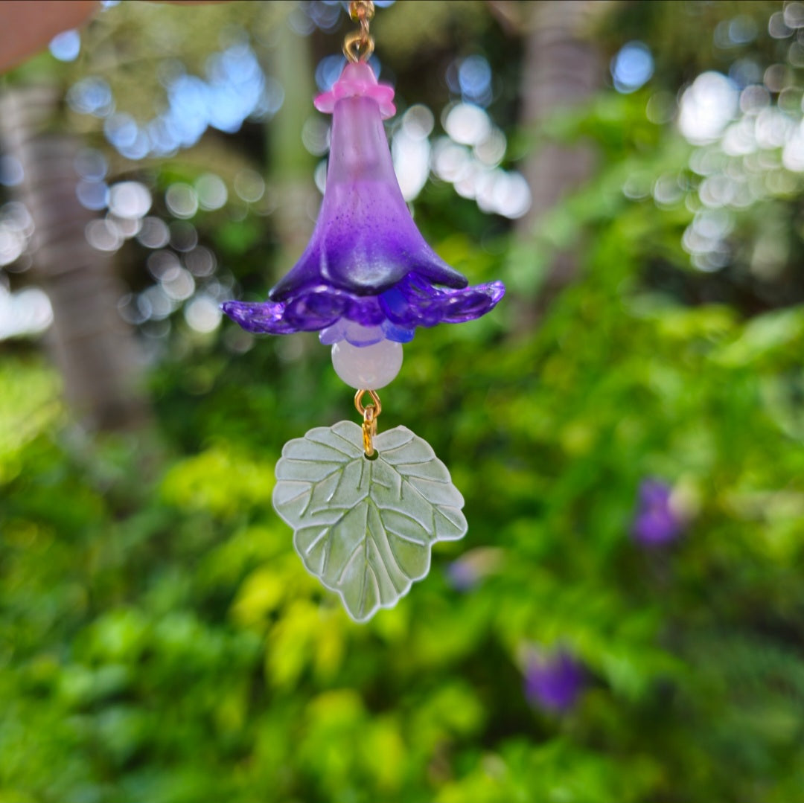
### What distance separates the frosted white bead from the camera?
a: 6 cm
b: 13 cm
b: 13 cm

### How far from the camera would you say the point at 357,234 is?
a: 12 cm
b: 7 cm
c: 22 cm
a: 12 cm

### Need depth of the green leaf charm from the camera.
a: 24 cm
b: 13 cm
b: 13 cm

